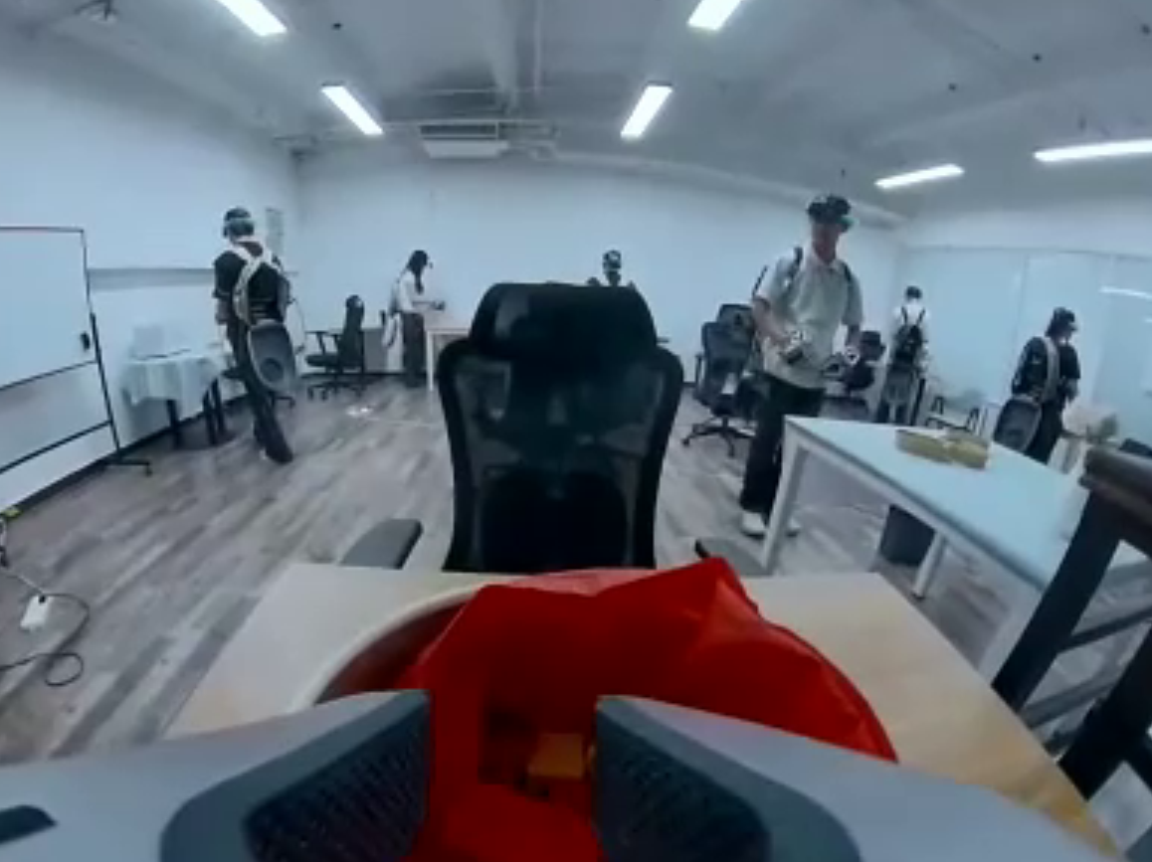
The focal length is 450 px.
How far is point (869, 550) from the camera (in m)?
2.03
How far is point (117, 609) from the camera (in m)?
1.46
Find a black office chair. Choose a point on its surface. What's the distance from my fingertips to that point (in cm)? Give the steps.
Where the fingertips would meet: at (486, 695), depth ≈ 10.7 cm
Black office chair: at (556, 436), depth ≈ 90.9 cm
Forward = object depth - fingertip depth = 90.9 - 10.7 = 80.2 cm
Right of the fingertips ≈ 9.3 cm
Down from the fingertips ≈ -14.8 cm
Distance = sqrt(forward^2 + right^2 + down^2) = sqrt(80.2^2 + 9.3^2 + (-14.8)^2) = 82.1 cm
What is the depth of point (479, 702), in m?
0.17
